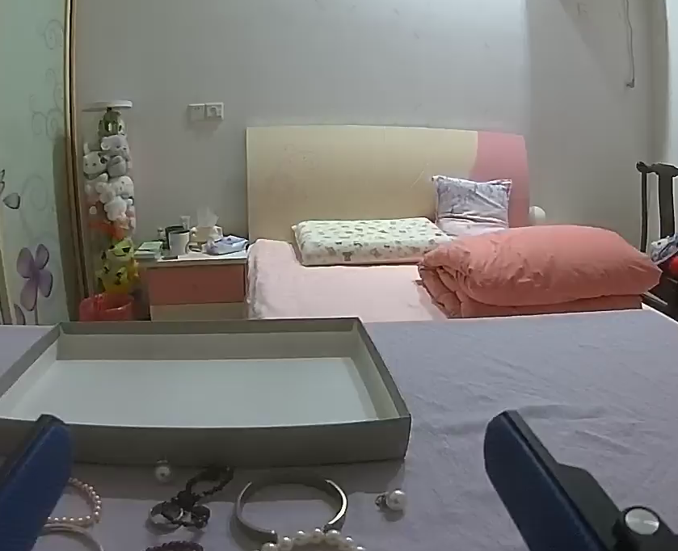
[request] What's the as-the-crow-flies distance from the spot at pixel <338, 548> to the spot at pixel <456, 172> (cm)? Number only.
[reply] 238.2
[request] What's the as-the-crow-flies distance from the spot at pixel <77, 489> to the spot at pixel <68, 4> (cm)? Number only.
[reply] 250.0
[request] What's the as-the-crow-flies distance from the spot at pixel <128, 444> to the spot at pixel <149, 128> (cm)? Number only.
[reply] 224.4
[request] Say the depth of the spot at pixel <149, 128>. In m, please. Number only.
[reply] 2.228
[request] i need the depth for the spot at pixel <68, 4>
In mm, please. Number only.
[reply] 1922
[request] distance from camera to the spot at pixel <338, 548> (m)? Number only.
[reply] 0.248
